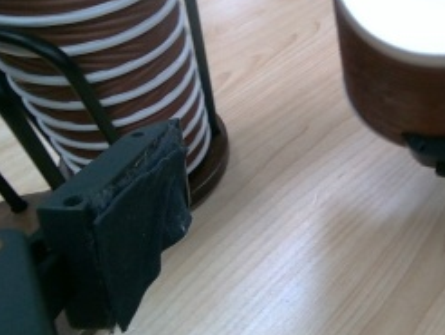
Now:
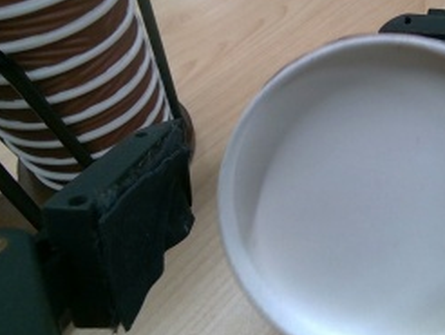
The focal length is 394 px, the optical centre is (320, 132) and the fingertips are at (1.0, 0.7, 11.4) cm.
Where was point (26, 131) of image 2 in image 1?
[75, 131]
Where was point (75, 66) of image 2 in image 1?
[129, 70]
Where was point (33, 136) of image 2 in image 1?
[81, 137]
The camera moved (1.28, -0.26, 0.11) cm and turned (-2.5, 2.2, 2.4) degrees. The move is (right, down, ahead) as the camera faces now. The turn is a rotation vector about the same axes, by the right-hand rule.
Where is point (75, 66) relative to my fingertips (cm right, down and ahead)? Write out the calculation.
Same point in image 1: (129, 70)
Lens distortion: small, but the shift is too small to rely on once the turn is undone
Estimated depth: about 16.7 cm
Right of the camera = (x - centre x) * depth / focal length = (75 - 320) * 16.7 / 394 = -10.4 cm
Down from the camera = (y - centre y) * depth / focal length = (66 - 132) * 16.7 / 394 = -2.8 cm
From the fingertips = (right, down, depth) - fingertips = (-10.4, -2.8, 16.7) - (1.0, 0.7, 11.4) = (-11.4, -3.5, 5.3) cm
Would the fingertips close on that exact spot? no
